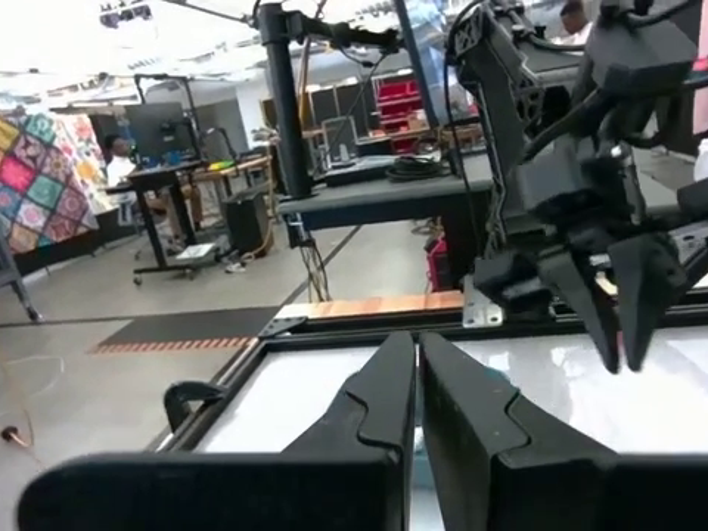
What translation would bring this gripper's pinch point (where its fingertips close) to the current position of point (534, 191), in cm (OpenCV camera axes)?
(10.3, -6.8, 19.7)

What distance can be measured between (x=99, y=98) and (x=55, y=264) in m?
1.874

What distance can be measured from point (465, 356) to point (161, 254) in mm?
4508

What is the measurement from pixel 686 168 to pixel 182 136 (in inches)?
165.17

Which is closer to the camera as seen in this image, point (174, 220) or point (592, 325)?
point (592, 325)

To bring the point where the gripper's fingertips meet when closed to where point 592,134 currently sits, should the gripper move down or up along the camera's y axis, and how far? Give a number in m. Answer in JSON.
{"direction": "up", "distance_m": 0.108}

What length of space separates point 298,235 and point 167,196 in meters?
3.867

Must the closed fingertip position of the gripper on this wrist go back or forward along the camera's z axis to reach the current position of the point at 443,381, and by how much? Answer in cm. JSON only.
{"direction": "back", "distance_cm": 2.8}

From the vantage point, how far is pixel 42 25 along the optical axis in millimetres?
4984

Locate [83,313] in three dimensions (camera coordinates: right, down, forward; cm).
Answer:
(-210.2, 37.3, 377.5)

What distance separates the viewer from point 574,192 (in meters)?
0.292

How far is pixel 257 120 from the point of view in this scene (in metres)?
5.131

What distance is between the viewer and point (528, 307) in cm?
38.7

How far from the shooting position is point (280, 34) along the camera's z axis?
952 millimetres

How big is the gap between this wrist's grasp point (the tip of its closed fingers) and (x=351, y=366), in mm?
498

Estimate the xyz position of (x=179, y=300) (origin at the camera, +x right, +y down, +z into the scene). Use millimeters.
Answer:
(-1319, 263, 3661)

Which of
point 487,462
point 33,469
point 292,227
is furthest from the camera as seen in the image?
point 33,469

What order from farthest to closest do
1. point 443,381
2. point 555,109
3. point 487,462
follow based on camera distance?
point 555,109 > point 443,381 > point 487,462

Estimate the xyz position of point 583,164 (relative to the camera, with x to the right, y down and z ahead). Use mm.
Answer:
(142, -63, 290)

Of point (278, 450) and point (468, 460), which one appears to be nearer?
point (468, 460)

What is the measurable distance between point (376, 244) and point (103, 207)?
3.429 meters

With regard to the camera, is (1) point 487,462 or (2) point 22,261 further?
(2) point 22,261

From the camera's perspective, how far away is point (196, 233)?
4782 mm

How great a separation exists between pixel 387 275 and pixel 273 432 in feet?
9.415

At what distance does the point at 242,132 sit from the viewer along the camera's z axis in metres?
5.048

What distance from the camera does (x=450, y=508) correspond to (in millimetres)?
78

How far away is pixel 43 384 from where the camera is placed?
2.707m
